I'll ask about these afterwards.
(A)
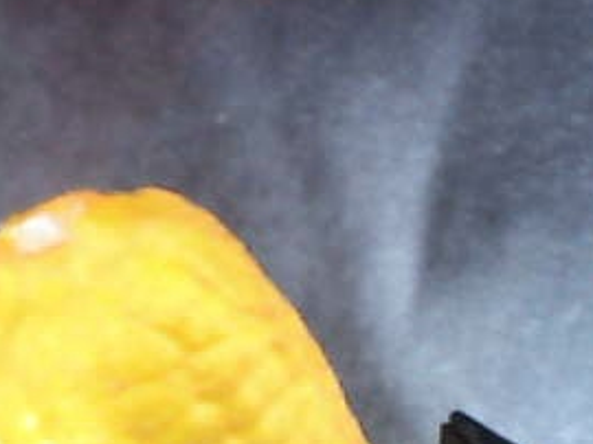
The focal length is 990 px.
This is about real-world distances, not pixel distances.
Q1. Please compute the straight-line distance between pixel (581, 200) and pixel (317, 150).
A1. About 46 mm.

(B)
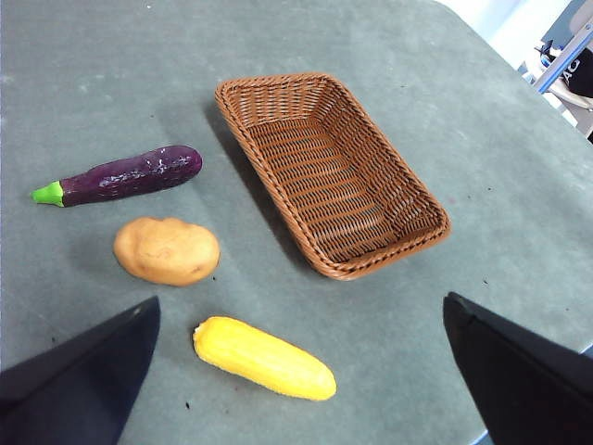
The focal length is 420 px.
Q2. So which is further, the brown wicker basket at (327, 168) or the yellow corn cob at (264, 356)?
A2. The brown wicker basket.

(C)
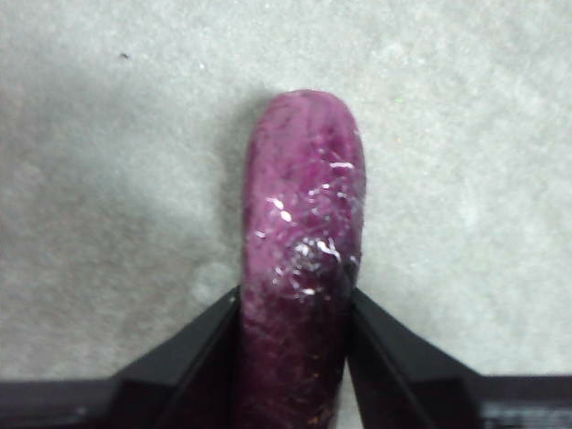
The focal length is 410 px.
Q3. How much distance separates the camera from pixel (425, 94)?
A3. About 166 mm.

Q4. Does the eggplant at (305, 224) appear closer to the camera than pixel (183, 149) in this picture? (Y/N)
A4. Y.

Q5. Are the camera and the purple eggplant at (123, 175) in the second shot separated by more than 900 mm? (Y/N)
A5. N.

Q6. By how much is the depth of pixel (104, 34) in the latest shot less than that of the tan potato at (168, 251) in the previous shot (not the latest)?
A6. 207 mm.

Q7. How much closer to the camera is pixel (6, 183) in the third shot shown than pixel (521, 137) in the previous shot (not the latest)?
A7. 654 mm.

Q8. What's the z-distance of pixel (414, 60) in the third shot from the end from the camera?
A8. About 154 mm.

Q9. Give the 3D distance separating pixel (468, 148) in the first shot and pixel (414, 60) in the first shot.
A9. About 17 mm.

